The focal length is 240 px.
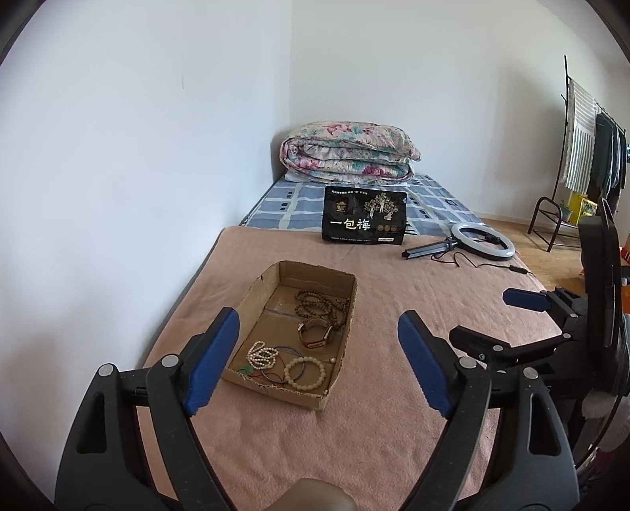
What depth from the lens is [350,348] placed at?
0.387 metres

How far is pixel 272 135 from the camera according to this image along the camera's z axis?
3.754ft

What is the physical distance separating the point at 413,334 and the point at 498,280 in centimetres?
62.6

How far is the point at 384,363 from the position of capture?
0.356 m

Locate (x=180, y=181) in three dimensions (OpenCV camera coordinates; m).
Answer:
(-0.294, -0.159, 0.461)

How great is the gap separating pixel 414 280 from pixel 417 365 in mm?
486

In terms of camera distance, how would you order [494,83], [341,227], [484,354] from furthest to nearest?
[494,83], [341,227], [484,354]

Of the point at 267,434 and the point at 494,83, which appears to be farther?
the point at 494,83

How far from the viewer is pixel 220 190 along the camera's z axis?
2.176 feet

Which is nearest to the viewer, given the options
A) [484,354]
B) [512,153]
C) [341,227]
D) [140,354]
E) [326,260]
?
[484,354]

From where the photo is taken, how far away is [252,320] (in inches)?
16.31

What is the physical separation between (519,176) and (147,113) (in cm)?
246.4

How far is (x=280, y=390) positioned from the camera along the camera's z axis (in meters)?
0.263

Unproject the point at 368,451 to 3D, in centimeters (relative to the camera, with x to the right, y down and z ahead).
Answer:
(6.8, 25.5, 23.4)

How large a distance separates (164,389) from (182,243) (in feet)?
1.638

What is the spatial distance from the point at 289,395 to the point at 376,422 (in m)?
0.128

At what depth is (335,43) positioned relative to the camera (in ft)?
3.878

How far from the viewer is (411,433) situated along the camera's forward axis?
0.249 metres

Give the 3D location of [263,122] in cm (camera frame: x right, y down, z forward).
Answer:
(-23.5, -60.7, 98.2)

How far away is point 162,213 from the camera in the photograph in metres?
0.412

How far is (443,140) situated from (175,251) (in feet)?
5.970

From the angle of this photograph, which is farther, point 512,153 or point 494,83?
point 512,153
